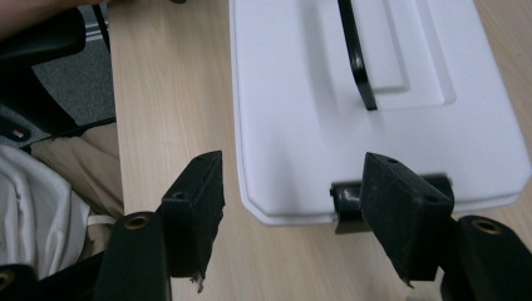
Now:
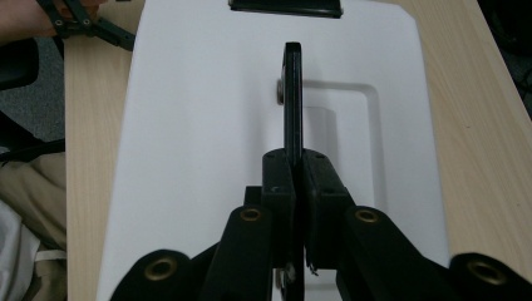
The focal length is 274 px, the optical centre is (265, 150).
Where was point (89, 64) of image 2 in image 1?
[132, 28]
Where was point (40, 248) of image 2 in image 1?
[91, 213]
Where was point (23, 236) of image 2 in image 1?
[73, 201]
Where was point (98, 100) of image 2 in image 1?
[142, 60]
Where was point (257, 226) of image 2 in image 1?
on the gripper
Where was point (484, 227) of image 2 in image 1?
out of view
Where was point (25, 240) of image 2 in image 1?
[76, 205]
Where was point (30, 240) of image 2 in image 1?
[81, 205]
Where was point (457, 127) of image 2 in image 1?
[507, 56]
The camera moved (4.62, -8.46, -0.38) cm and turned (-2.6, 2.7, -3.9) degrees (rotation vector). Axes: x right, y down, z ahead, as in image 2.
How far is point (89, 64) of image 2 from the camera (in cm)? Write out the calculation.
Same point in image 1: (132, 28)
Lens distortion: small
With the camera's turn undone = (132, 28) rotated by (2.6, -2.7, 3.9) degrees = (122, 0)
Parallax in y = 0 − 64 = -64 px
Pixels from centre = 0 − 150 = -150 px
Depth = (focal length × move down − pixels from centre × move ahead) ÷ parallax = (274 × (-8.46) − (-150) × (-0.38)) ÷ (-64) = (-2318.04 − 57) ÷ (-64) = -2375.04 ÷ (-64) = 37.1 cm
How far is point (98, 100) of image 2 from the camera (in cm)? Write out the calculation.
Same point in image 1: (142, 60)
Lens distortion: small
With the camera's turn undone = (142, 60) rotated by (2.6, -2.7, 3.9) degrees = (131, 35)
Parallax in y = 35 − 100 = -65 px
Pixels from centre = 35 − 150 = -115 px
Depth = (focal length × move down − pixels from centre × move ahead) ÷ parallax = (274 × (-8.46) − (-115) × (-0.38)) ÷ (-65) = (-2318.04 − 43.7) ÷ (-65) = -2361.74 ÷ (-65) = 36.3 cm
